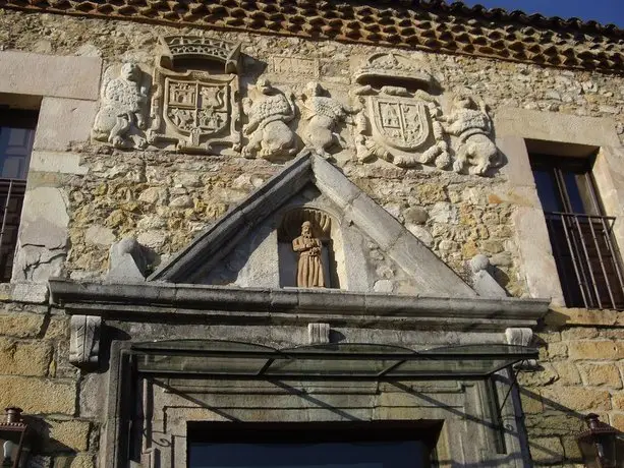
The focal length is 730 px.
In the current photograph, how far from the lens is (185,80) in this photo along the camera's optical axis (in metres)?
5.57

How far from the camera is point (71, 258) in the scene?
4.65 m

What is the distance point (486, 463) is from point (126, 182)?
2975 mm

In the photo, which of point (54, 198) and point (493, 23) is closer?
point (54, 198)

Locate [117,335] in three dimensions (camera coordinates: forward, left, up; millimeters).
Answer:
(4281, 1143, -596)

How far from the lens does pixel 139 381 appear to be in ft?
13.7

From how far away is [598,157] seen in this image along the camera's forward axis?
6.18 metres

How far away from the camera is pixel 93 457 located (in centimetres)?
395

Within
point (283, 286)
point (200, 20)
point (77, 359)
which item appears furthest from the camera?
point (200, 20)

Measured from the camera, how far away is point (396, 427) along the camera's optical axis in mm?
4492

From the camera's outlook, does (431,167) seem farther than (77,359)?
Yes

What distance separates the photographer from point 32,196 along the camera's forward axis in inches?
190

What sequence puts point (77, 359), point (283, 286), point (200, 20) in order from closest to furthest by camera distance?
point (77, 359) < point (283, 286) < point (200, 20)

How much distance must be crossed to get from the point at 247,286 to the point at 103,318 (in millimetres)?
916

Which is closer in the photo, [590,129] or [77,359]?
[77,359]

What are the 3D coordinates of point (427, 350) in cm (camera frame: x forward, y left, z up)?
(416, -66, -67)

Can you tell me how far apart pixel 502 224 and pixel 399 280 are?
1074 millimetres

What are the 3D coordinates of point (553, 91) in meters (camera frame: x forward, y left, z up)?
(6.41, -2.13, 1.26)

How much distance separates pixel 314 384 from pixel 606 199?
3123 mm

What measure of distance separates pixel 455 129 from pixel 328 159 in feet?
3.66

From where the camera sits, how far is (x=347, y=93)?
5.89 m

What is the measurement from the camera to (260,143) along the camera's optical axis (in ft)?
17.8

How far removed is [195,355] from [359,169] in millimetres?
2169
